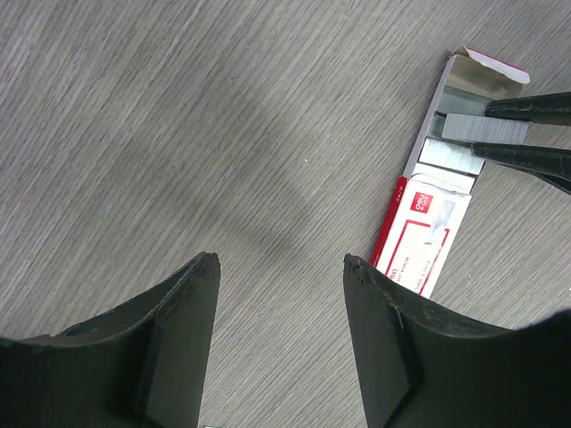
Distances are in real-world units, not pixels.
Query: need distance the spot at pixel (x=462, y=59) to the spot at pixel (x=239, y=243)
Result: 14 cm
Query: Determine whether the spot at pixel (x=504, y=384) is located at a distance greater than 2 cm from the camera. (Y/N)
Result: Y
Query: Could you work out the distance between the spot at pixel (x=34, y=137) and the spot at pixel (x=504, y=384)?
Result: 19 cm
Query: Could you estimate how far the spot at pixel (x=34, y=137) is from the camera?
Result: 16 cm
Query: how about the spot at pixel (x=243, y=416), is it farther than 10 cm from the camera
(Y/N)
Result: Y
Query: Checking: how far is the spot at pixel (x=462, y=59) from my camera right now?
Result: 17 cm
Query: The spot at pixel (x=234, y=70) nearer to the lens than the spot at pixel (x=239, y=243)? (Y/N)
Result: Y
